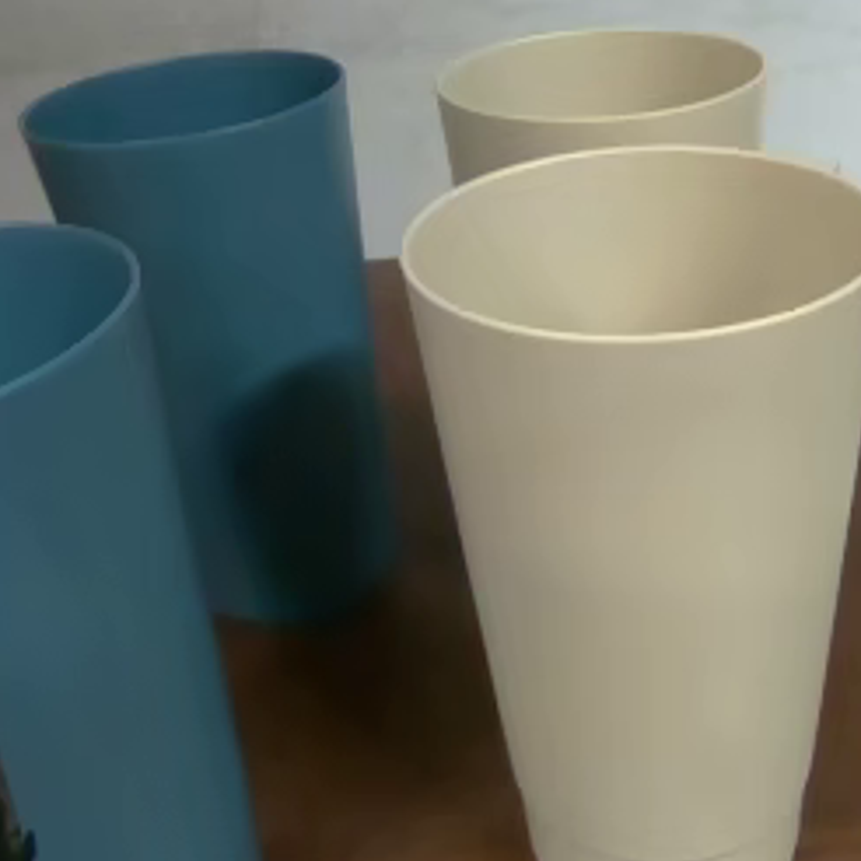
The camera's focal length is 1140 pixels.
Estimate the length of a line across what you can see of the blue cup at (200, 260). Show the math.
Real span ≈ 17.6 cm
Edges: (178, 61), (240, 614)
Span in the image = sqrt((240 - 178)^2 + (614 - 61)^2) = 556 px
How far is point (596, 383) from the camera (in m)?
0.178
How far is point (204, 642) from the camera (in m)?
0.236
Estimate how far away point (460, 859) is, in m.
0.293
